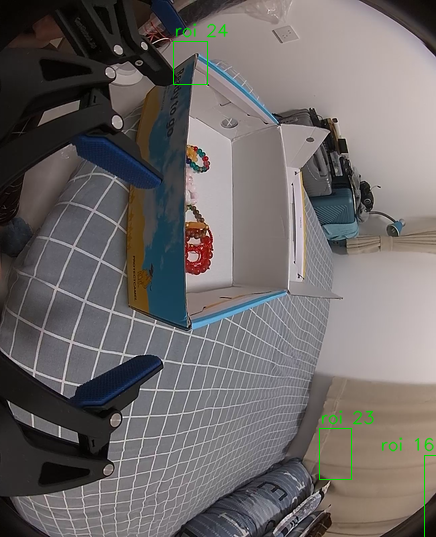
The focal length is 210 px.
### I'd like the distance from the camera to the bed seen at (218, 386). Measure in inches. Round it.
16 inches.

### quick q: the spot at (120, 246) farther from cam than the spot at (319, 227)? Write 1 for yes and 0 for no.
0

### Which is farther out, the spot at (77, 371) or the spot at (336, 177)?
The spot at (336, 177).

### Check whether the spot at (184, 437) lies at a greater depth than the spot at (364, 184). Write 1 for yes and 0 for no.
0

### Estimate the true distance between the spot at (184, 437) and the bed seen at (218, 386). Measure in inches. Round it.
5 inches.

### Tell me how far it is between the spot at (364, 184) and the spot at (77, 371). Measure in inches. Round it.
57 inches.

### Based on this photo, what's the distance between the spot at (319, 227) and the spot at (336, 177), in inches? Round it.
13 inches.

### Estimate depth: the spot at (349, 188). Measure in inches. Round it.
36 inches.

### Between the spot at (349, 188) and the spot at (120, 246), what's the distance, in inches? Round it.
47 inches.

